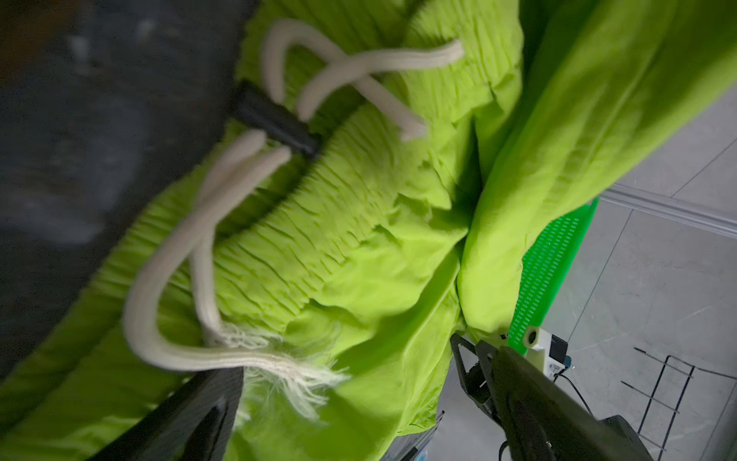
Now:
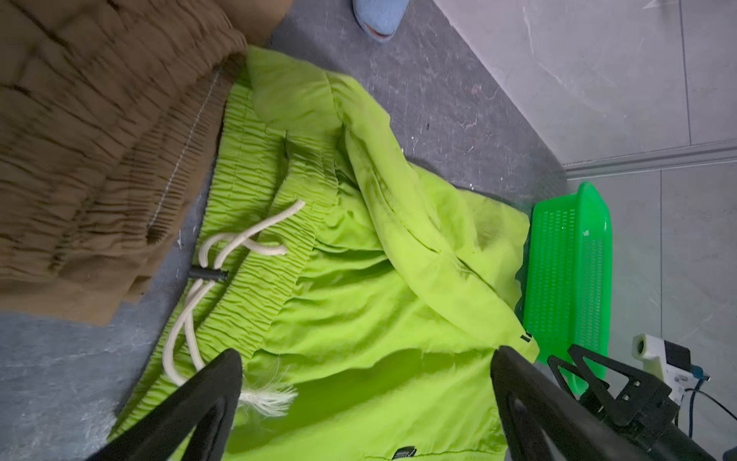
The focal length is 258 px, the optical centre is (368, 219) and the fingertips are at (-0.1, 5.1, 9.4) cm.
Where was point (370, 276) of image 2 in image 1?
[451, 228]
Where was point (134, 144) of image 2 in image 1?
out of view
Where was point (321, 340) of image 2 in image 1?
[376, 299]
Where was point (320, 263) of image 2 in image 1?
[428, 178]
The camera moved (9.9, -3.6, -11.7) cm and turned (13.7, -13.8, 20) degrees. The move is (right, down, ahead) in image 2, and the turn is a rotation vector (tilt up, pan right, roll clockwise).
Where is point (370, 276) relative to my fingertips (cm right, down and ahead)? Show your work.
Match in image 1: (451, 228)
Lens distortion: small
With the camera's turn undone = (451, 228) rotated by (-13.7, 13.8, -20) degrees = (538, 250)
Parallax in x = 538 − 370 = 168 px
Pixels from centre = 538 − 368 = 170 px
Depth = (focal length × move right − pixels from centre × move ahead) ÷ parallax = (258 × 9.9 − 170 × (-11.7)) ÷ 168 = (2554.2 − (-1989)) ÷ 168 = 4543.2 ÷ 168 = 27.0 cm
Right of the camera ≈ 0.2 cm
Down from the camera ≈ 5.6 cm
From the fingertips = (right, down, depth) − fingertips = (0.2, 5.6, 27.0) − (-0.1, 5.1, 9.4) = (0.3, 0.5, 17.6) cm
Between the fingers? no
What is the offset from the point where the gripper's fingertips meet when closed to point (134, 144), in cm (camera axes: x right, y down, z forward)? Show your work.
Match in image 1: out of view, so can't triangulate
Estimated depth ≈ 13.1 cm
Right of the camera ≈ -11.9 cm
Down from the camera ≈ -3.5 cm
From the fingertips = (right, down, depth) − fingertips = (-11.9, -3.5, 13.1) − (-0.1, 5.1, 9.4) = (-11.8, -8.6, 3.7) cm
Between the fingers? no
